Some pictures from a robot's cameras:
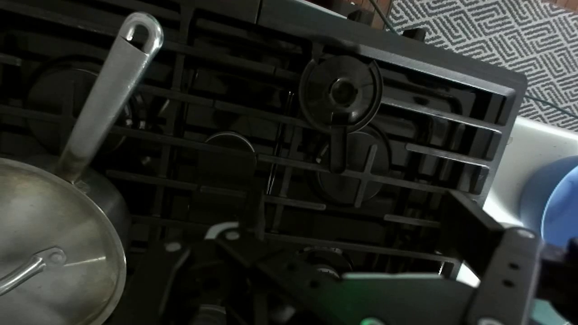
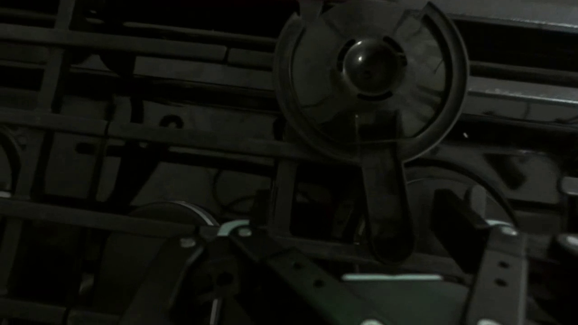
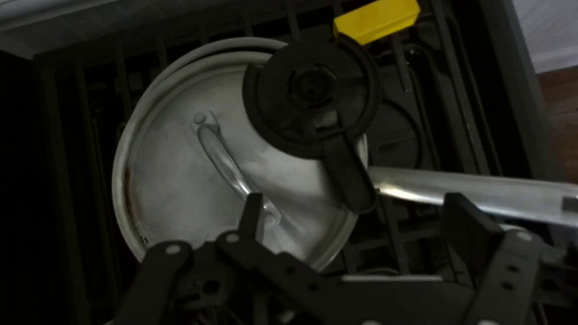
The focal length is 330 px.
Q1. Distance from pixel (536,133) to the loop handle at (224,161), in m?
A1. 0.310 m

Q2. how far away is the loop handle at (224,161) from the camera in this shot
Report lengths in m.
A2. 0.236 m

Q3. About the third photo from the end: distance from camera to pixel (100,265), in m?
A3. 0.295 m

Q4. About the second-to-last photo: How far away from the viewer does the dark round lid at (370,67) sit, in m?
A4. 0.175 m

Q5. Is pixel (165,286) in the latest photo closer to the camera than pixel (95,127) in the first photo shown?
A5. yes

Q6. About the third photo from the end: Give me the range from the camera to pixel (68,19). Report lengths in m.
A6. 0.333 m

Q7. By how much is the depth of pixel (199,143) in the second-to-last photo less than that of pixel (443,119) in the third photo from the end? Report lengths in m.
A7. 0.302 m

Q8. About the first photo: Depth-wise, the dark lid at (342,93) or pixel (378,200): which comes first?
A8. the dark lid at (342,93)

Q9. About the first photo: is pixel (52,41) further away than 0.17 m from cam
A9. yes

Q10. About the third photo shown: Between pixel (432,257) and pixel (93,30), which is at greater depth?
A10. pixel (93,30)

